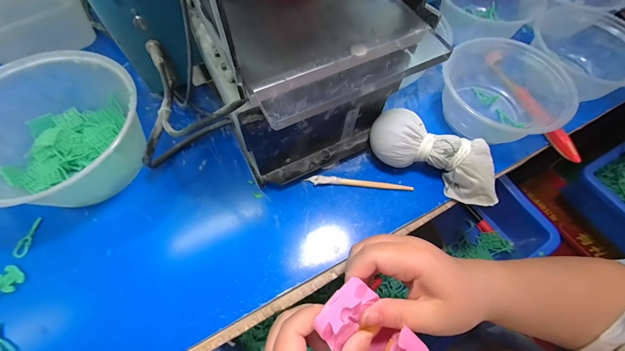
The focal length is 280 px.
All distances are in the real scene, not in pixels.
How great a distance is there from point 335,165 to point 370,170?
0.040 meters

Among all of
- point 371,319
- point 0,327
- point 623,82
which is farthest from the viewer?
point 623,82

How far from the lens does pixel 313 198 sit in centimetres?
30.0

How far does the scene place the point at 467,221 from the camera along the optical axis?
0.430m

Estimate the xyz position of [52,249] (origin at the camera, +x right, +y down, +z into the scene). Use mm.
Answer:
(-256, 73, 271)

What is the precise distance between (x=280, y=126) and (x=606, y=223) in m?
0.593

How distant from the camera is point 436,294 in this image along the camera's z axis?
0.634 ft

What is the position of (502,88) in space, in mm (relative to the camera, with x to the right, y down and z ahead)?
(247, -113, 358)

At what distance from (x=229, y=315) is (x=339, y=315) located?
0.119 meters

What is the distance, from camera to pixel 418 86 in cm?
37.4

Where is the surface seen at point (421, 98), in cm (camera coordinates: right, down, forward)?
(14.4, -10.2, 36.4)

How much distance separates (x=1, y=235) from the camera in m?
0.277

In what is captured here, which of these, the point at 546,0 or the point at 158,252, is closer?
the point at 158,252

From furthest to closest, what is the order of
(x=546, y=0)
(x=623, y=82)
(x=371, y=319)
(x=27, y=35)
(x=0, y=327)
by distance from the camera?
1. (x=27, y=35)
2. (x=546, y=0)
3. (x=623, y=82)
4. (x=0, y=327)
5. (x=371, y=319)

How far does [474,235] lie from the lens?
0.424 m

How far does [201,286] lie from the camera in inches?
10.19

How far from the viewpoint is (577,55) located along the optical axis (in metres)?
0.378

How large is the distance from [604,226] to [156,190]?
2.237 feet

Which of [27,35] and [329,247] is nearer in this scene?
[329,247]

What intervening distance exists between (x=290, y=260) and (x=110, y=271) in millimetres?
171

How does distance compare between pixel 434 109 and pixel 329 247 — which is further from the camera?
pixel 434 109

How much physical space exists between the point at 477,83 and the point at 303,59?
296mm

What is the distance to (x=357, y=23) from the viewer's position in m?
0.200
